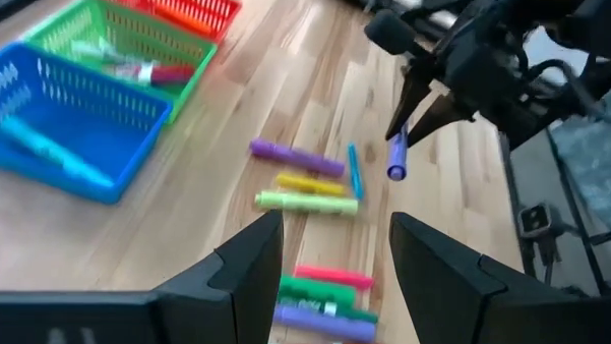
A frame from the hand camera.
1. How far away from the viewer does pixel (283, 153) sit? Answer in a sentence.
The distance between the camera and pixel (283, 153) comes out to 15.8 inches.
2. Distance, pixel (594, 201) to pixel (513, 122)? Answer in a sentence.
The direct distance between pixel (594, 201) and pixel (513, 122) works out to 103.4 inches.
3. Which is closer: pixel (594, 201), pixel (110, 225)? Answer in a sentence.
Of pixel (594, 201) and pixel (110, 225), the camera is closer to pixel (110, 225).
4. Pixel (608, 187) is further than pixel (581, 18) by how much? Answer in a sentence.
Relative to pixel (581, 18), pixel (608, 187) is further back by 76.0 inches.
